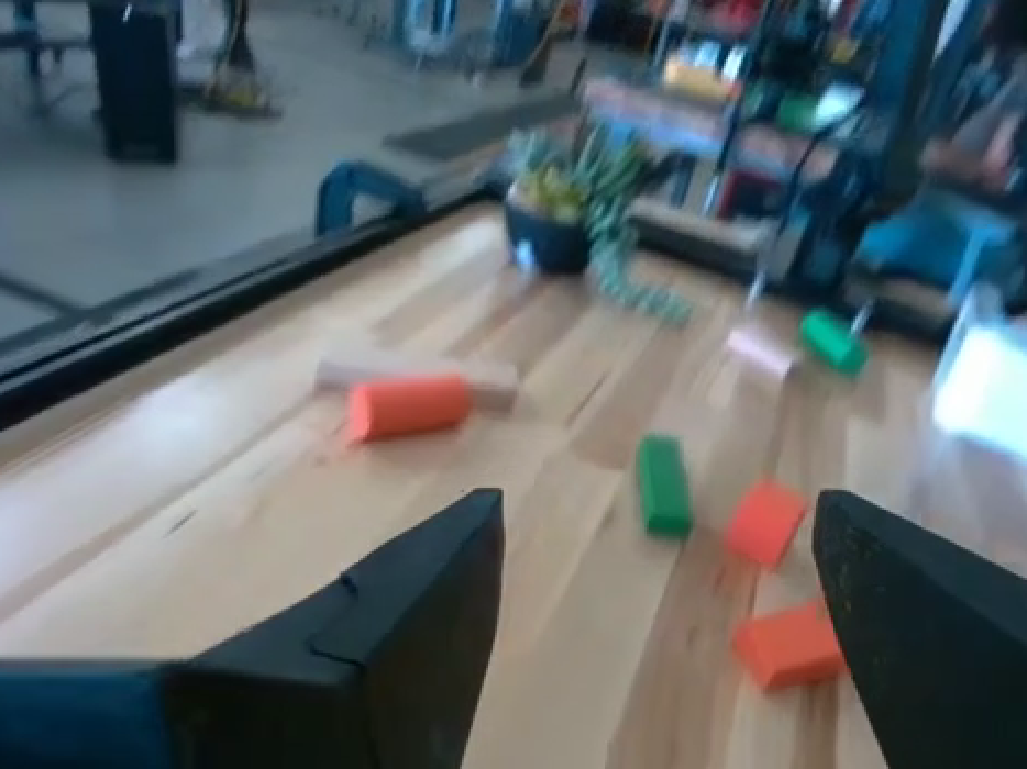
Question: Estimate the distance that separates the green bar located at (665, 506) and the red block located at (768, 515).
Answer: Roughly 55 millimetres.

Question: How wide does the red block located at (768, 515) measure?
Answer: It measures about 32 millimetres.

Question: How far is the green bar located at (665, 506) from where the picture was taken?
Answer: The camera is 385 millimetres from the green bar located at (665, 506).

